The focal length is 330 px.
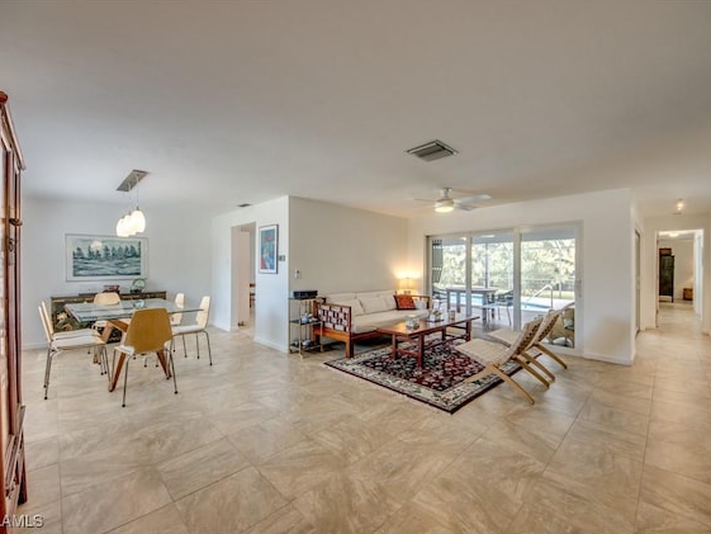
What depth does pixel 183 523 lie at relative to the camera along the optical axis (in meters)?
1.75

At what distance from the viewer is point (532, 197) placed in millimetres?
5093

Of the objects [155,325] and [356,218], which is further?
[356,218]

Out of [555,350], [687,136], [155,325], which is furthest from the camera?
[555,350]

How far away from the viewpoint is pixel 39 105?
230 centimetres

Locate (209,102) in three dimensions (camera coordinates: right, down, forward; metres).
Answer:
(-0.99, -1.12, 2.24)

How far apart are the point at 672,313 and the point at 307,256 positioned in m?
10.0

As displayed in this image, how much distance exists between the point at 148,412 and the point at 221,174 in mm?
2644

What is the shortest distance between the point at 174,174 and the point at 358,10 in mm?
3387

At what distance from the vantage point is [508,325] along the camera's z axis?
6279 millimetres

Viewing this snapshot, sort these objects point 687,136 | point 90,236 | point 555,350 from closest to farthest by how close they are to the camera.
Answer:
1. point 687,136
2. point 555,350
3. point 90,236

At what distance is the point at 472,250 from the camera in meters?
6.32

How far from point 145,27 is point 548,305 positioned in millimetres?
5946

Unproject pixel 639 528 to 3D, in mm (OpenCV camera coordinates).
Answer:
(1471, 1351, 1671)

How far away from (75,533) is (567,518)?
2.55 metres

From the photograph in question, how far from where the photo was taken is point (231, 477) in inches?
83.2

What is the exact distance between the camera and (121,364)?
3.56 meters

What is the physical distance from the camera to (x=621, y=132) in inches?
104

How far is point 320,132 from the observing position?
2.72 m

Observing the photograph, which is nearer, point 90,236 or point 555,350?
point 555,350

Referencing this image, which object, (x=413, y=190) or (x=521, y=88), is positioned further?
(x=413, y=190)

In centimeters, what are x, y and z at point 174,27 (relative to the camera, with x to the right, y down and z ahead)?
(-84, -112, 153)

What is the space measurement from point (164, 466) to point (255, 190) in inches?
141
